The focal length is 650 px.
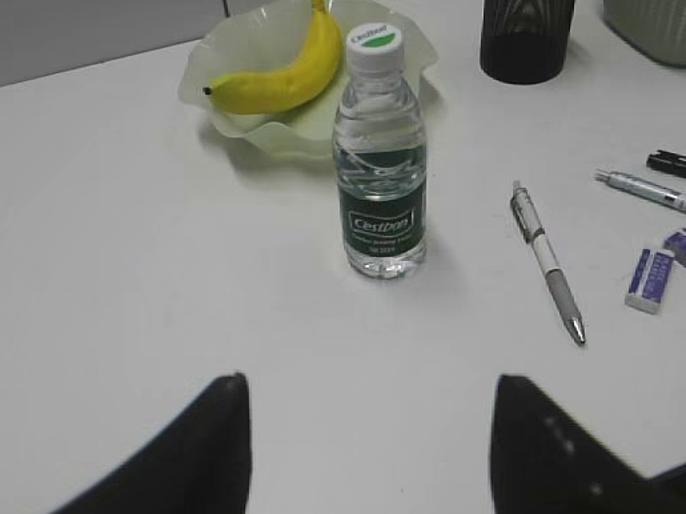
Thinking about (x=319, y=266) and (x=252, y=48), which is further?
(x=252, y=48)

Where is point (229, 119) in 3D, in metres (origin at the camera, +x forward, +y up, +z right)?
(0.535, 0.113, -0.092)

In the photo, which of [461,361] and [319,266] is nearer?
[461,361]

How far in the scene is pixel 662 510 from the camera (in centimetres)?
7.6

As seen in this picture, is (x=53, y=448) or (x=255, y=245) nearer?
(x=53, y=448)

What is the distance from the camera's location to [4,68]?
65.2cm

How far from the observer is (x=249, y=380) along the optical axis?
1.355 feet

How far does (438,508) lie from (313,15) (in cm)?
44.9

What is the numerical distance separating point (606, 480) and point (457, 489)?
0.960 ft

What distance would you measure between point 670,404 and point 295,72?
385mm

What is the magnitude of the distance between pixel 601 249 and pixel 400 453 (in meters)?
0.207

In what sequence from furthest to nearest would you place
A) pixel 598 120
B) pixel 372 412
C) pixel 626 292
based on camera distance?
pixel 598 120
pixel 626 292
pixel 372 412

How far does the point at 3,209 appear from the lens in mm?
540

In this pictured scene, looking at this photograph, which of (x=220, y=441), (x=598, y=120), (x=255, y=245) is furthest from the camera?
(x=598, y=120)

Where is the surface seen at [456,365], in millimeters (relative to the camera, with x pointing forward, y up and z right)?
(407, -67, 70)

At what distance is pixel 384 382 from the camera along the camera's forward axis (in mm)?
403

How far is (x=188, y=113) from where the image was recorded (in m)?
0.608

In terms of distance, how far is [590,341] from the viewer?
0.410 meters

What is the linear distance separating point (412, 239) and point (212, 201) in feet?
0.591

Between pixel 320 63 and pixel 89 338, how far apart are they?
0.305 metres

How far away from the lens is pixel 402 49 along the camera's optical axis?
349 millimetres

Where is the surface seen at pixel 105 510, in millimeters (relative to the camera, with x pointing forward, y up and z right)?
(76, -29, -27)

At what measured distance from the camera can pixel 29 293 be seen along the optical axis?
0.477 meters
